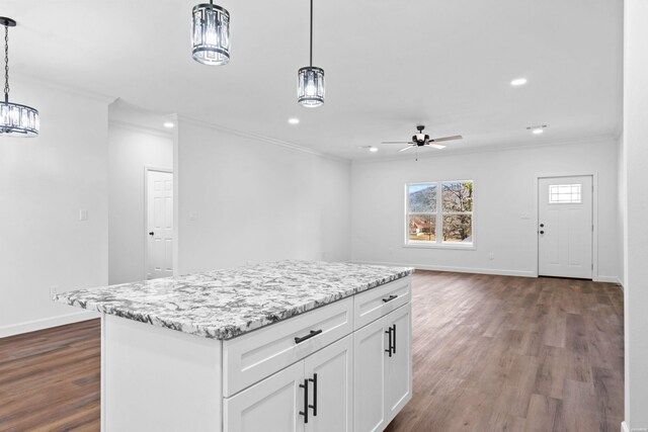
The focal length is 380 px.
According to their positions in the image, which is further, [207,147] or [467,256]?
[467,256]

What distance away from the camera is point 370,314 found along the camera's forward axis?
1.87 m

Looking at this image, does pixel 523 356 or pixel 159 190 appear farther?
pixel 159 190

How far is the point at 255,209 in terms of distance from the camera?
674cm

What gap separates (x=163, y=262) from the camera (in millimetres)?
6664

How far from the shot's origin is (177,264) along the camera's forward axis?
210 inches

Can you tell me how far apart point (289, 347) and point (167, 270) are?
235 inches

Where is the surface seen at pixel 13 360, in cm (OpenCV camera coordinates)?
(-256, 119, 316)

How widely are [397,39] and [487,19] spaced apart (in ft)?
2.22

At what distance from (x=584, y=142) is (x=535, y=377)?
5880mm

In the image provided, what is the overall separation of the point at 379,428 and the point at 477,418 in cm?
73

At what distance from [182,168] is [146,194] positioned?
1.44 metres

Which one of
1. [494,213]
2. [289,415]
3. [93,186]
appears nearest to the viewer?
[289,415]

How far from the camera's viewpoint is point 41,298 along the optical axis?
13.2 feet

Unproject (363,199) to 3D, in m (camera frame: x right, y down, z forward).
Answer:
(1.00, -0.40, 9.52)

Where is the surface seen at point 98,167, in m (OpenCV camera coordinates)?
(-2.68, -0.58, 4.55)

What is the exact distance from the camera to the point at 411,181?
29.0 ft

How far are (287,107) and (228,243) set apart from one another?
2.42 m

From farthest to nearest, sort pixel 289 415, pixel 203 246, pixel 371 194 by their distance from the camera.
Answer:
pixel 371 194 → pixel 203 246 → pixel 289 415

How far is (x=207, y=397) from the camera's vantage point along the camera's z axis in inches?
44.9

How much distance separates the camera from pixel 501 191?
7.80m

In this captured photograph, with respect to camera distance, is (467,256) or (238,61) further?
(467,256)

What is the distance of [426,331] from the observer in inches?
159
